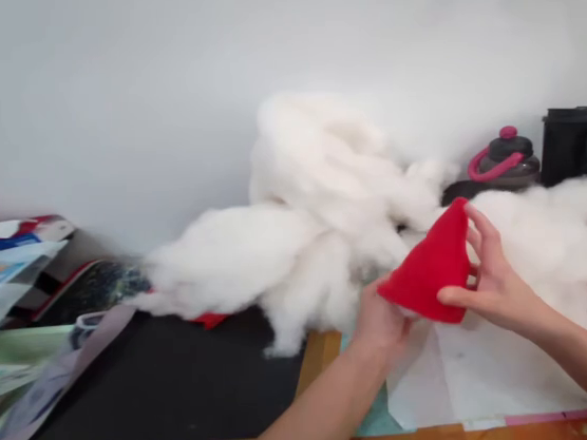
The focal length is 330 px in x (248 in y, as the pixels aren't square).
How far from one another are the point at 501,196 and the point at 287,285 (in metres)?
0.295

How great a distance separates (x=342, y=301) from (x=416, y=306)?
12.9 centimetres

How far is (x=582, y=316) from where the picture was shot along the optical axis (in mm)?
286

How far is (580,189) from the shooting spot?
0.390 metres

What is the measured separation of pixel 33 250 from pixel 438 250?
890 millimetres

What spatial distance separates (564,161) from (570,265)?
1.044ft

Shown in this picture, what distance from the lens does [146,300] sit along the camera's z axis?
1.821ft

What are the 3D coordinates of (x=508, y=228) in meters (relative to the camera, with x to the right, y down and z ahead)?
(0.230, 0.014, 0.319)

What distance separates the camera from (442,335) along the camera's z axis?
0.360 m

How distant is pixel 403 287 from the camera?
303mm

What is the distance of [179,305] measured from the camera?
19.76 inches

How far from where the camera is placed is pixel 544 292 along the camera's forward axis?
303 mm

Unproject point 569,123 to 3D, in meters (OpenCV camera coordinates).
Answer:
(0.434, -0.206, 0.429)

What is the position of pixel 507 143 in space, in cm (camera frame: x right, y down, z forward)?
(38.9, -18.9, 53.1)

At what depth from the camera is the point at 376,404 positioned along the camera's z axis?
33.2 cm

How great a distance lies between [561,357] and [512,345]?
0.294 feet

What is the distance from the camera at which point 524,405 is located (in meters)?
0.274
